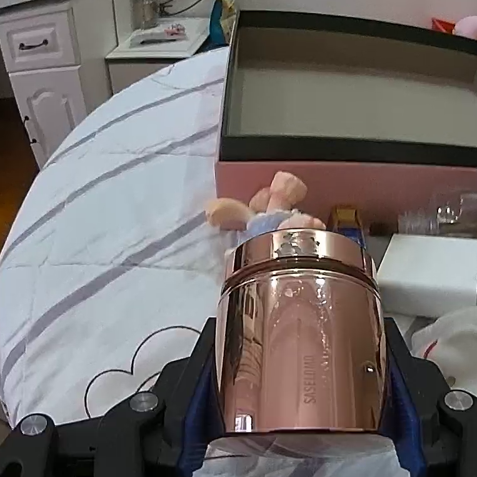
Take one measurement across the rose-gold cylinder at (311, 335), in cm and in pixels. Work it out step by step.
Physical size: about 4.2 cm
Edge pixels: (216, 343), (382, 330)
Size in pixels = sqrt((382 - 216)^2 + (343 - 330)^2) = 167 px
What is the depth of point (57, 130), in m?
1.05
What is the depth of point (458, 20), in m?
1.24
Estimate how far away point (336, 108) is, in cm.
30.8
